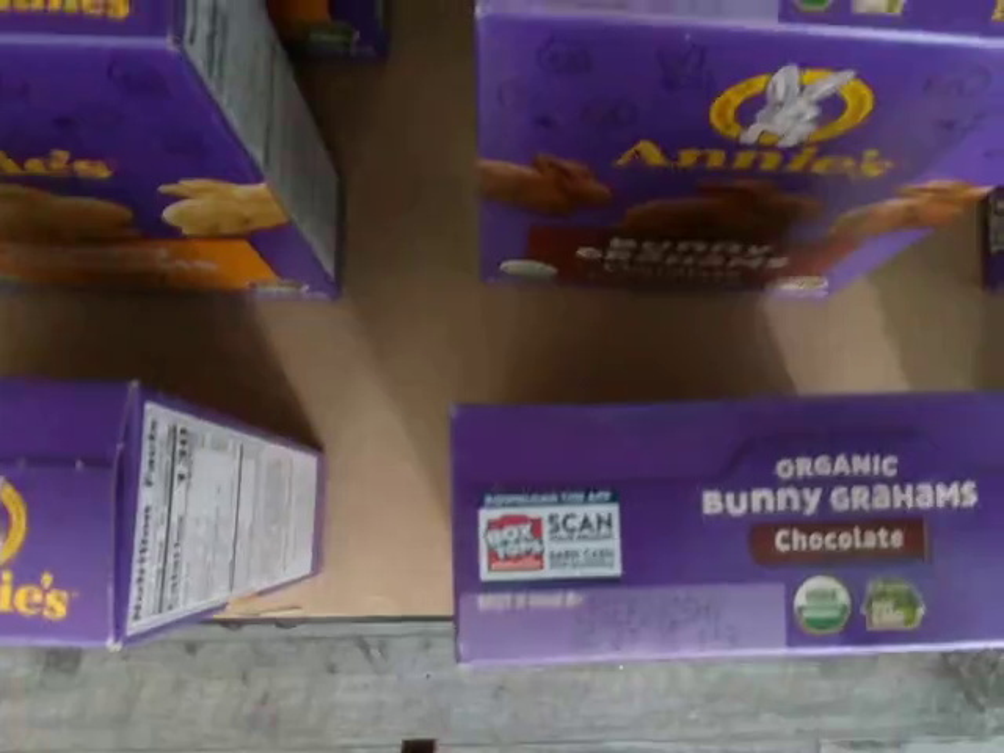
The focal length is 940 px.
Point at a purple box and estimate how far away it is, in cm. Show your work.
Location: (151, 510)
Edge pixels: (156, 631), (162, 395)
Apparent size = sqrt((162 - 156)^2 + (631 - 395)^2) = 236 px
Actual size: about 4.5 cm
Distance = focal length * actual size / apparent size = 940 * 4.5 / 236 = 17.9 cm
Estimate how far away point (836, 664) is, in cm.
42.9
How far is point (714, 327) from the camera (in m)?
0.370
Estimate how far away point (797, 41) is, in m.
0.186
